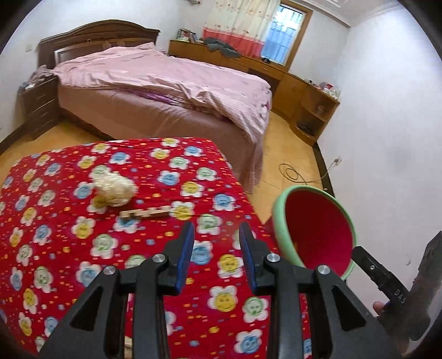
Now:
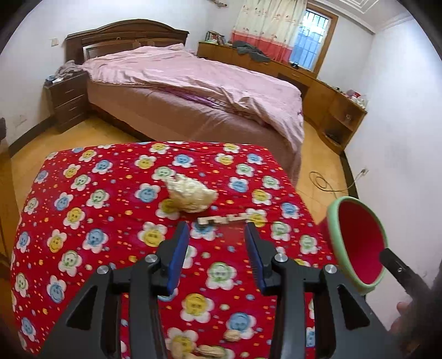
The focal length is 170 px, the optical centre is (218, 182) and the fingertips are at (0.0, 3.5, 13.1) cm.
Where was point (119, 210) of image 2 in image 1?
[61, 207]
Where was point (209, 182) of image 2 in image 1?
[139, 177]
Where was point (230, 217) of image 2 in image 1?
[152, 210]
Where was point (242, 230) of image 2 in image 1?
[164, 223]
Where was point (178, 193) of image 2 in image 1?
[98, 188]
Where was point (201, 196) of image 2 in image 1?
[121, 190]
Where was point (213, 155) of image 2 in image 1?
[149, 150]
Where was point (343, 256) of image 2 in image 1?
[289, 249]
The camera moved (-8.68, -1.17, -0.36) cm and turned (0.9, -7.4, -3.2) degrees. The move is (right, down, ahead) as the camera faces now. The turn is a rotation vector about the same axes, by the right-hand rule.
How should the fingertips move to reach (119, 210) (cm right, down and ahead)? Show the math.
Match in image 1: (61, 207)
Lens distortion: too large to triangulate
Depth ≈ 22.1 cm
Right of the camera ≈ -14.8 cm
Down from the camera ≈ 4.1 cm
From the fingertips = (right, down, depth) - fingertips = (-14.8, 4.1, 22.1) - (0.0, 3.5, 13.1) = (-14.8, 0.6, 9.0) cm
Between the fingers? no
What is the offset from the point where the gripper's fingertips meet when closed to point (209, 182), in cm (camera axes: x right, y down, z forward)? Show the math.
Match in image 1: (139, 177)
Lens distortion: too large to triangulate
Depth ≈ 29.9 cm
Right of the camera ≈ -1.7 cm
Down from the camera ≈ 0.1 cm
From the fingertips = (right, down, depth) - fingertips = (-1.7, 0.1, 29.9) - (0.0, 3.5, 13.1) = (-1.7, -3.4, 16.8) cm
Between the fingers? no
